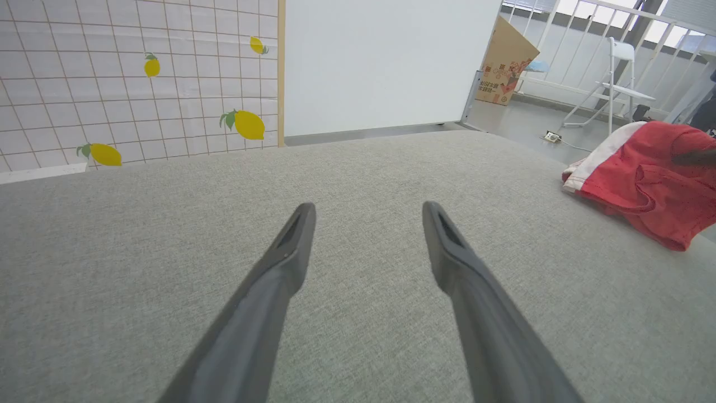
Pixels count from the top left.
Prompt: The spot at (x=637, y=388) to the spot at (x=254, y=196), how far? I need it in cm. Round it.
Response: About 29 centimeters.

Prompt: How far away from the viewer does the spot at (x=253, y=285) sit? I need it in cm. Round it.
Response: About 7 centimeters.

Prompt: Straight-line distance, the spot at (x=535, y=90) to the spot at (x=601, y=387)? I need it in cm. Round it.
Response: About 344 centimeters.

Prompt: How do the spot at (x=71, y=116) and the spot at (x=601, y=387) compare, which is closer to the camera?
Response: The spot at (x=601, y=387).

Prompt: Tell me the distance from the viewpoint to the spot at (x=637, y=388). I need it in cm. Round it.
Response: About 15 centimeters.

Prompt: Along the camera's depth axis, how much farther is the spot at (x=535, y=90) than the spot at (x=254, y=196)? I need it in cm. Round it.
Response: About 263 centimeters.

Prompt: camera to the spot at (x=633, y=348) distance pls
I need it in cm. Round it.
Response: About 17 centimeters.

